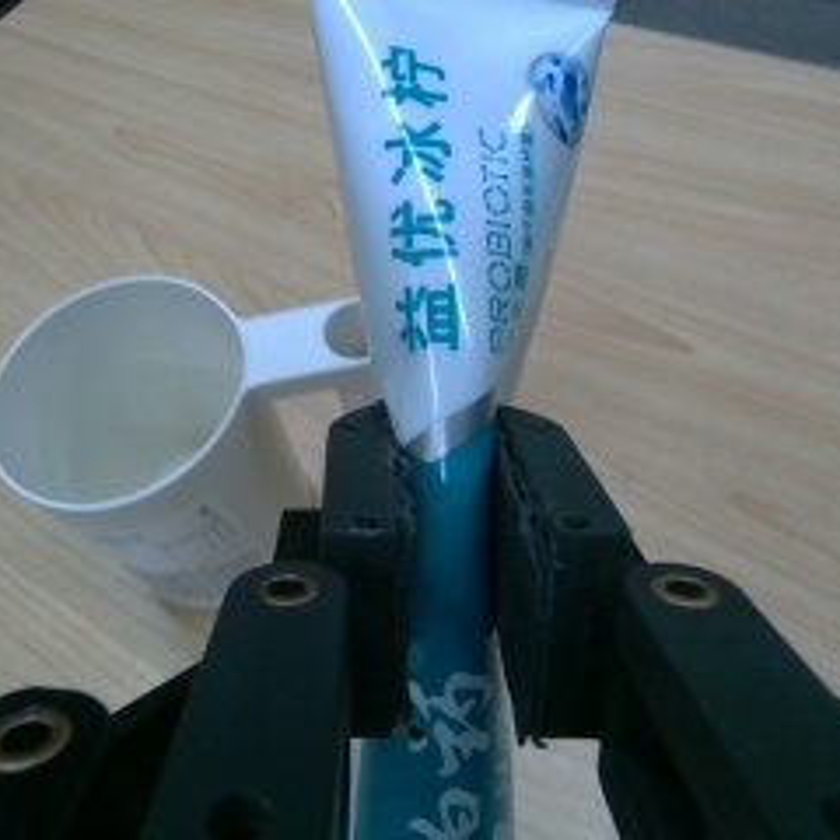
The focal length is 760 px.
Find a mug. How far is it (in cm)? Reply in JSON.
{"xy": [131, 428], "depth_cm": 25.8}
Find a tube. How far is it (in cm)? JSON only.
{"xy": [456, 264], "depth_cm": 9.0}
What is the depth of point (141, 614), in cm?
28.3
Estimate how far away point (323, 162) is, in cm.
38.6
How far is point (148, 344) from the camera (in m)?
0.24
